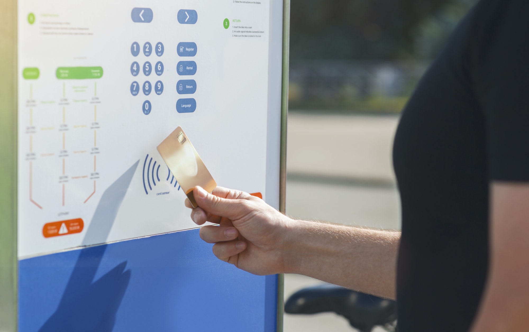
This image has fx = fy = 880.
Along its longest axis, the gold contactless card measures 8.0 cm.
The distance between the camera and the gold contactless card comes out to 101.5 cm.
